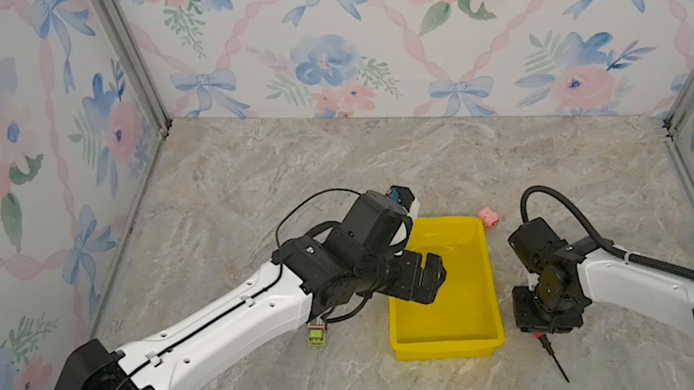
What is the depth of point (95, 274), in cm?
100.2
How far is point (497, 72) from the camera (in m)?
1.157
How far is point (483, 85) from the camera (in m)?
1.180
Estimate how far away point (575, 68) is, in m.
1.151
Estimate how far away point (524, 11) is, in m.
1.046
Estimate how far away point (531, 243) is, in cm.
77.4
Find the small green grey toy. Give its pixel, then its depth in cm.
(317, 328), 88.9 cm
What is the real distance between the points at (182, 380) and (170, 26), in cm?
82.4
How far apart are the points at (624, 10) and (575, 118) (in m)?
0.274
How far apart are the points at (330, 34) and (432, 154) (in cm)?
32.9
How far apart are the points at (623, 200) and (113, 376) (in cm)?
96.2
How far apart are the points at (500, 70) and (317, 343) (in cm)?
67.2
